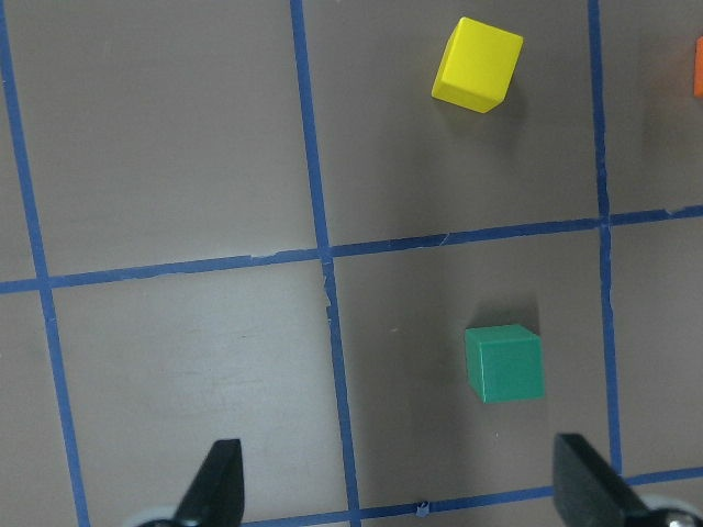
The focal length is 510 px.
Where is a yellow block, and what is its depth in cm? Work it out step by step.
Position in the image: (481, 54)
Endpoints: (444, 55), (511, 77)
Span in pixels = sqrt((511 - 444)**2 + (77 - 55)**2) = 71 px
True span ~ 5.2 cm
Distance = focal length * true span / span in pixels = 510 * 5.2 / 71 = 37.4 cm
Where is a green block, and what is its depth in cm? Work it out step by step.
Position in the image: (503, 354)
Endpoints: (467, 366), (541, 360)
Span in pixels = sqrt((541 - 467)**2 + (366 - 360)**2) = 74 px
True span ~ 6.1 cm
Distance = focal length * true span / span in pixels = 510 * 6.1 / 74 = 42.0 cm
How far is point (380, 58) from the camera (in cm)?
41.8
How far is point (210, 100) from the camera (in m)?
0.418
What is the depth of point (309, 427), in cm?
44.8
